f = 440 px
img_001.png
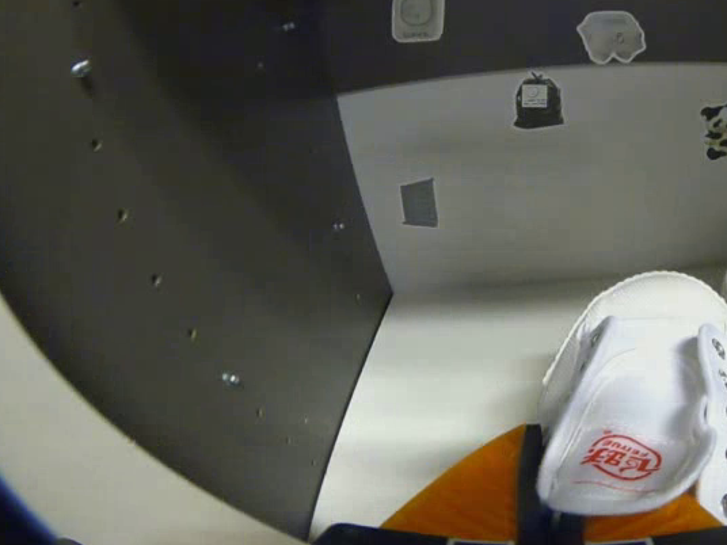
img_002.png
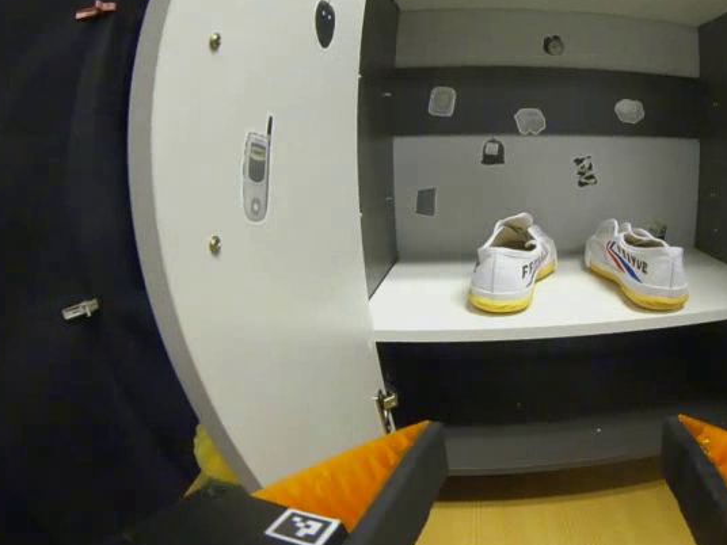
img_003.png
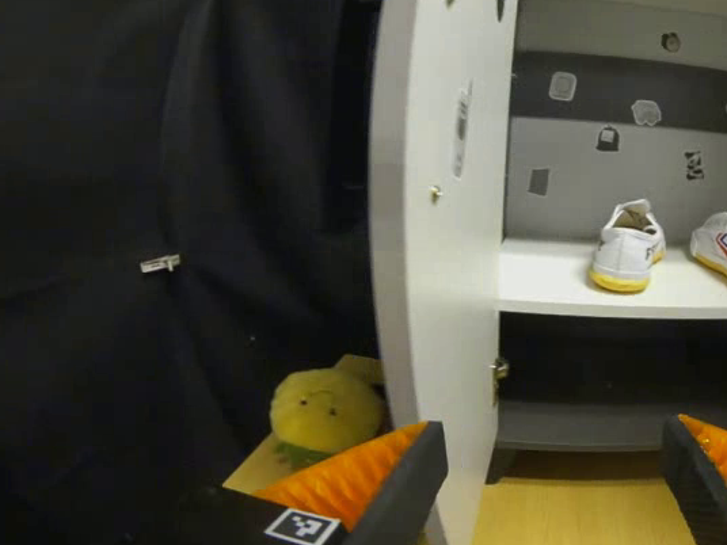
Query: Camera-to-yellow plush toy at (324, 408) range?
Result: 0.595 m
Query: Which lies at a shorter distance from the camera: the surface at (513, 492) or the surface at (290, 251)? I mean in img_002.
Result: the surface at (290, 251)
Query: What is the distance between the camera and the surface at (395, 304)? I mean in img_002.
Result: 0.471 m
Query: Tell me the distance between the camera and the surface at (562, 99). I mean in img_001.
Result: 0.234 m
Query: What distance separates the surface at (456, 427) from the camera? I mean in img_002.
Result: 0.505 m
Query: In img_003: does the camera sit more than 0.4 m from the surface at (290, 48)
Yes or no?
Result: yes
